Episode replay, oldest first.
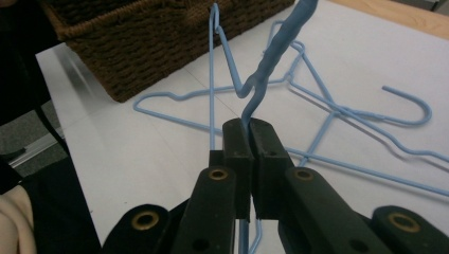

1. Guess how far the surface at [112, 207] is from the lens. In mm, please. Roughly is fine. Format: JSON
{"answer_mm": 247}
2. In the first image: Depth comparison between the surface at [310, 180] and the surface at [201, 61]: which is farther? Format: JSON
{"answer": "surface at [201, 61]"}
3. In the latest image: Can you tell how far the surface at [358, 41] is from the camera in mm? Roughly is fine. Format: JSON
{"answer_mm": 346}
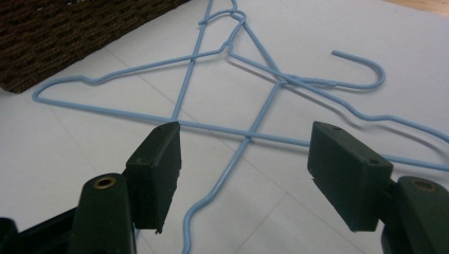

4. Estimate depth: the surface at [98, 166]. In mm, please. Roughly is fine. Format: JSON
{"answer_mm": 195}
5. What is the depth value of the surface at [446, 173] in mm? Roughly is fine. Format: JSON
{"answer_mm": 163}
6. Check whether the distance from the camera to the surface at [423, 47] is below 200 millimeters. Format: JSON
{"answer": false}
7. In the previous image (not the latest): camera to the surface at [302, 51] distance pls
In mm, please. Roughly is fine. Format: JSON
{"answer_mm": 342}
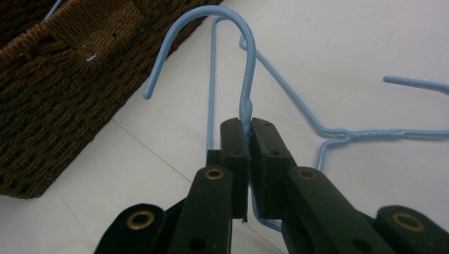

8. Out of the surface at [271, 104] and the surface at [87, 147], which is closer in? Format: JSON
{"answer": "surface at [271, 104]"}
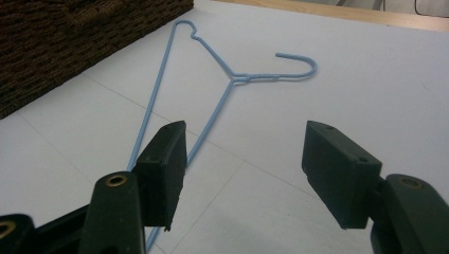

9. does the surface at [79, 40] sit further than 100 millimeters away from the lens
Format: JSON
{"answer": true}
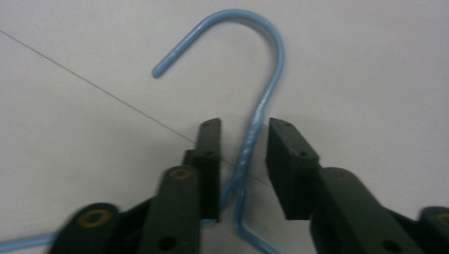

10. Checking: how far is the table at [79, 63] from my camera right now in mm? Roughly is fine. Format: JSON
{"answer_mm": 116}
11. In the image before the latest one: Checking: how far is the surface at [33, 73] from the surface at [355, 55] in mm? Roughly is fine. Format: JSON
{"answer_mm": 406}
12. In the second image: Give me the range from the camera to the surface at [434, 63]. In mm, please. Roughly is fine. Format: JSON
{"answer_mm": 228}
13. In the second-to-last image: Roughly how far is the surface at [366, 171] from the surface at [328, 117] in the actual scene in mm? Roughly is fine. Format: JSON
{"answer_mm": 162}
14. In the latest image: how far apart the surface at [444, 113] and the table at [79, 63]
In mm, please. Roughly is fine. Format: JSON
{"answer_mm": 182}
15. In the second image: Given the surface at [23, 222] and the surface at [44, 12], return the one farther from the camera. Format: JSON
{"answer": "surface at [44, 12]"}
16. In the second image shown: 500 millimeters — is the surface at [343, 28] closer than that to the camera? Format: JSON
{"answer": true}
